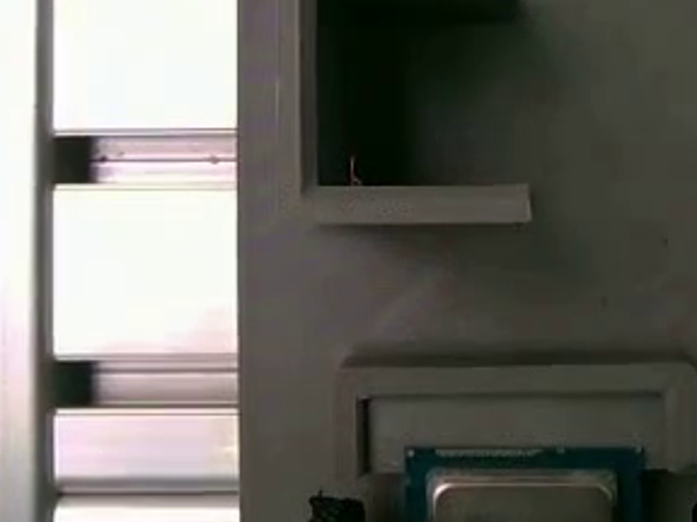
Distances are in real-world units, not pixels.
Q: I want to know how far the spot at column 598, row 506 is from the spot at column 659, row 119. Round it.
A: Just about 6 centimetres.
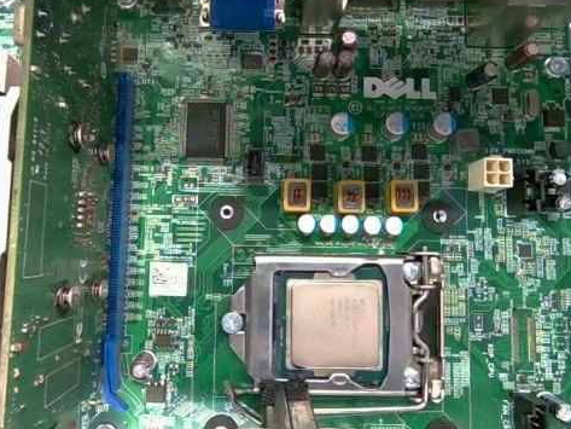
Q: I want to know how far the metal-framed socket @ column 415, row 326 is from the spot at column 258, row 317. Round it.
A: Just about 5 centimetres.
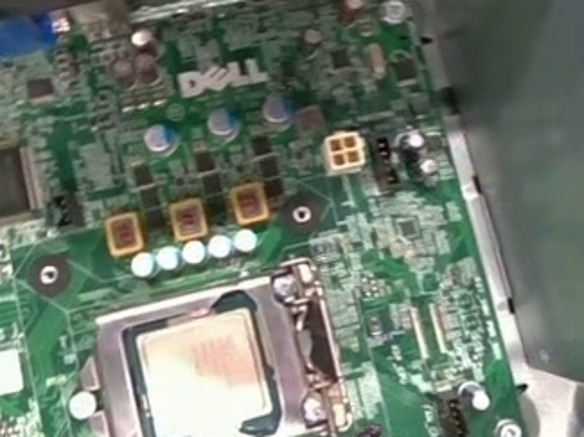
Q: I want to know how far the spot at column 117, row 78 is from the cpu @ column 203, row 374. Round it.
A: Just about 9 centimetres.
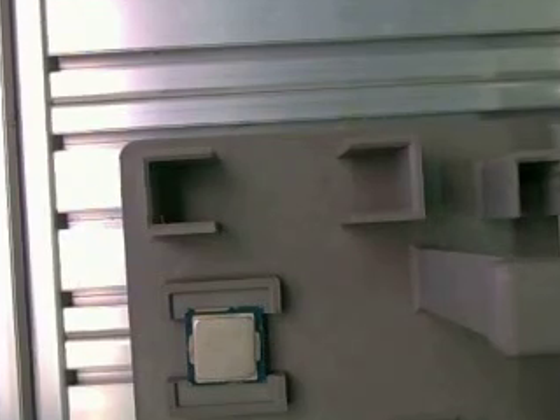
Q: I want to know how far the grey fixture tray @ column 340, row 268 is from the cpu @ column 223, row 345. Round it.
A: Just about 7 centimetres.
